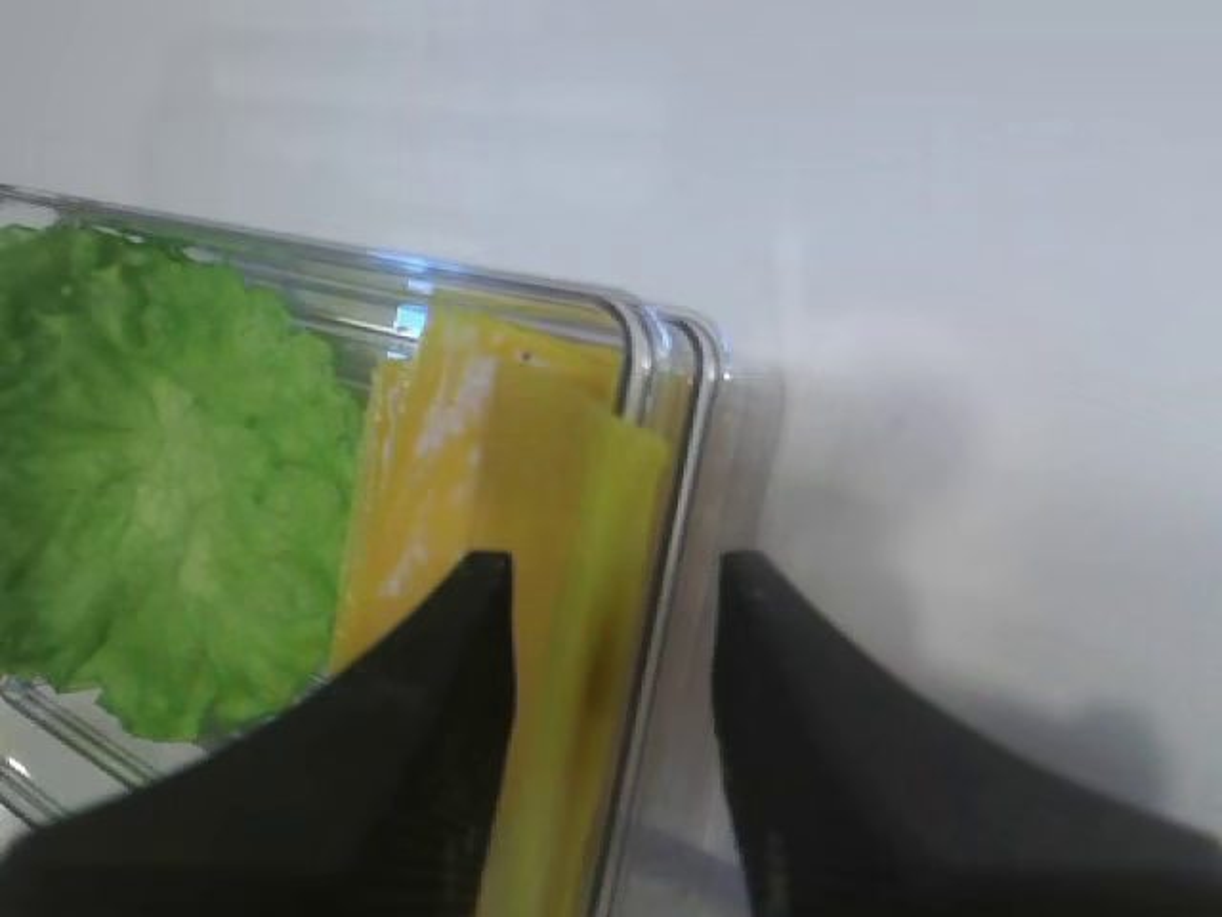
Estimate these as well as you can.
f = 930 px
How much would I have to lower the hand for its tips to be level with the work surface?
8.1 cm

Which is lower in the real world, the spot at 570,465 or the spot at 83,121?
the spot at 83,121

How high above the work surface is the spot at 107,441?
4.3 cm

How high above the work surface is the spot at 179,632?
3.6 cm

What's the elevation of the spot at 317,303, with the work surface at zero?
2.1 cm

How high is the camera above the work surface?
18.4 cm

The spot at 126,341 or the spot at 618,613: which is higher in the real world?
the spot at 618,613

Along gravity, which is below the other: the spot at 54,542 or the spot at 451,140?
the spot at 451,140

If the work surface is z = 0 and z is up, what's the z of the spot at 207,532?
3.5 cm

